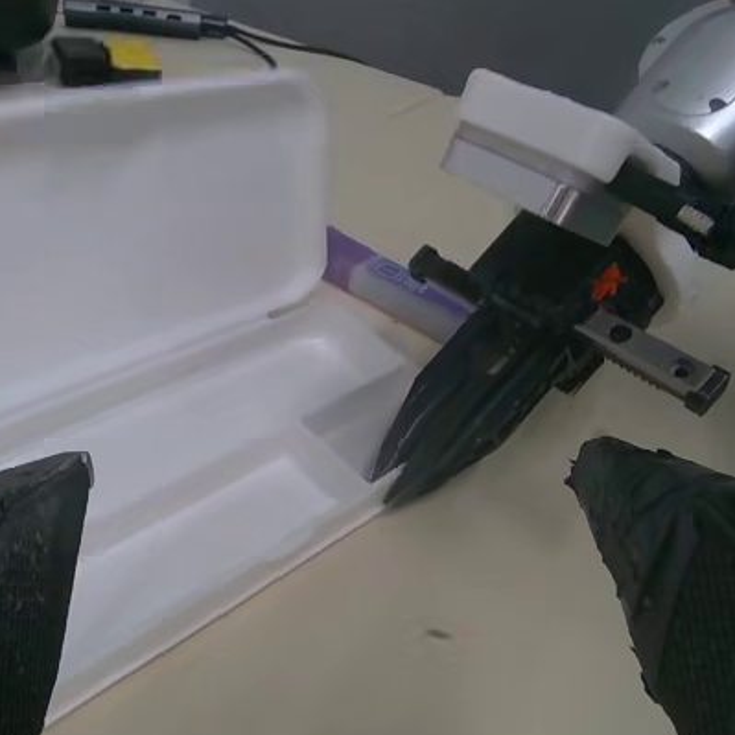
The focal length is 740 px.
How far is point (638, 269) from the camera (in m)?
0.238
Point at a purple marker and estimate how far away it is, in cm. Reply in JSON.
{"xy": [387, 282], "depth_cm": 34.4}
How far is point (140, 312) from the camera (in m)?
0.270
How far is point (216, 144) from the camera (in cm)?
25.9
